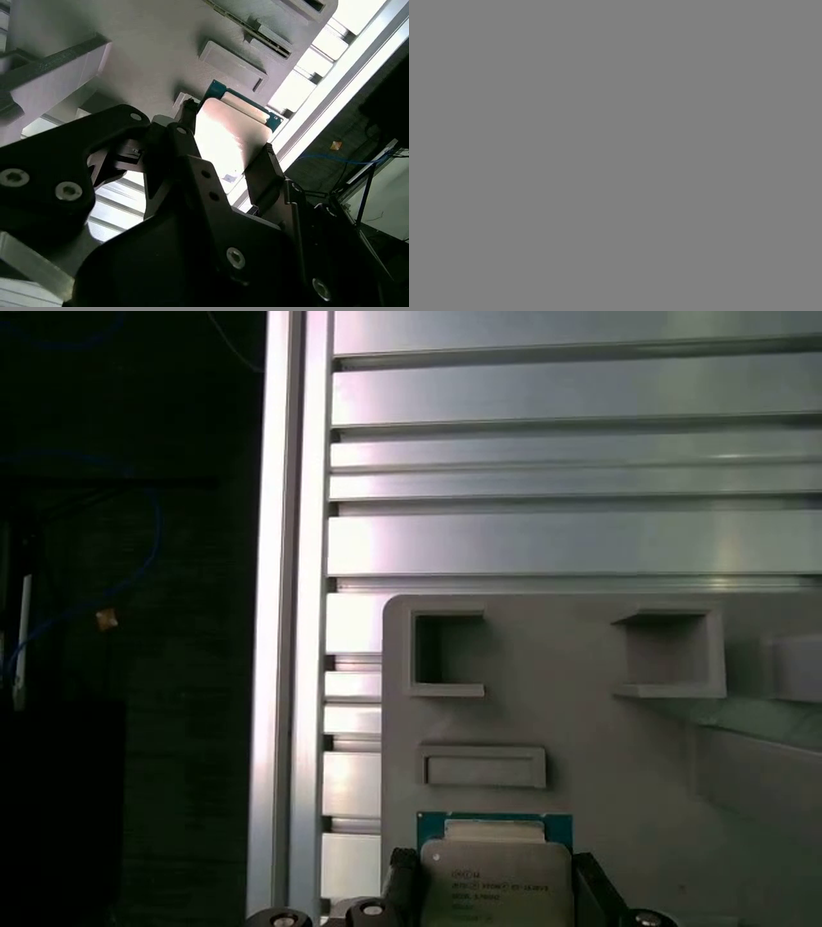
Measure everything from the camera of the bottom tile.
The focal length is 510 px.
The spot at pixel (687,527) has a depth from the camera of 243 millimetres.
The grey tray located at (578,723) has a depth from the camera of 234 millimetres.
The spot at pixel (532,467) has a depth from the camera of 253 millimetres.
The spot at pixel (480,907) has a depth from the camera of 117 millimetres.
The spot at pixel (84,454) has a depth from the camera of 1189 millimetres.
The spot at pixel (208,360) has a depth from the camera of 1190 millimetres.
